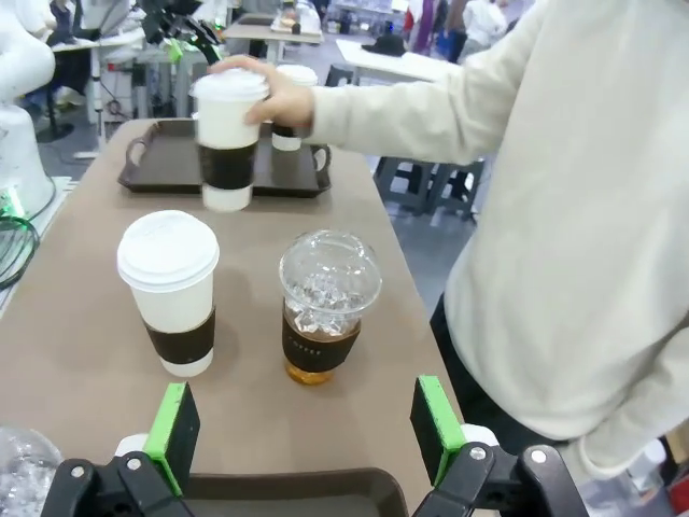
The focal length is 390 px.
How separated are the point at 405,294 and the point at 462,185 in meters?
2.045

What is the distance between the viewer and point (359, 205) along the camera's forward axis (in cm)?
69.6

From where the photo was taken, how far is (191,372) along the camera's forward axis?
38.6cm

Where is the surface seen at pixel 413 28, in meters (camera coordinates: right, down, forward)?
(0.988, -3.444, 4.843)

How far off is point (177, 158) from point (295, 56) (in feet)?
13.215

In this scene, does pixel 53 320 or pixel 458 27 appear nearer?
pixel 53 320

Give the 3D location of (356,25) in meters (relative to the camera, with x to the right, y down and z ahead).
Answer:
(0.201, -4.272, 5.976)

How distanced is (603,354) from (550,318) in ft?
0.243

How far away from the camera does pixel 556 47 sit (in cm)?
33.8

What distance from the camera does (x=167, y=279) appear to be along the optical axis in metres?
0.279

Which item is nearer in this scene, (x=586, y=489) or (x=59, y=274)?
(x=59, y=274)

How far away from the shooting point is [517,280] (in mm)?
429

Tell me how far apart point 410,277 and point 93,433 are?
0.466 m

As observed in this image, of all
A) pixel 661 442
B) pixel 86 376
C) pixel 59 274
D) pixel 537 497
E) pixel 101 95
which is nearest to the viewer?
pixel 537 497

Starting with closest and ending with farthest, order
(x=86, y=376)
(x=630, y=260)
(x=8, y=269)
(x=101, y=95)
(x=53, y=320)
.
(x=630, y=260) < (x=86, y=376) < (x=53, y=320) < (x=8, y=269) < (x=101, y=95)

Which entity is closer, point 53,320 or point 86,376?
point 86,376

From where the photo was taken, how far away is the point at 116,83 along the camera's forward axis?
2.329 meters

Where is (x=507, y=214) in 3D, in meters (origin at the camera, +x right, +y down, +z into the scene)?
(0.196, -0.063, 0.441)

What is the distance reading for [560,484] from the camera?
0.070 m

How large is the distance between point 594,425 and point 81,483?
52.3cm

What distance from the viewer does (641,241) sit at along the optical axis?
0.919 feet

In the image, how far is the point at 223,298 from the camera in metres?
0.482

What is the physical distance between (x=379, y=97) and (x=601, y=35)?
0.958ft
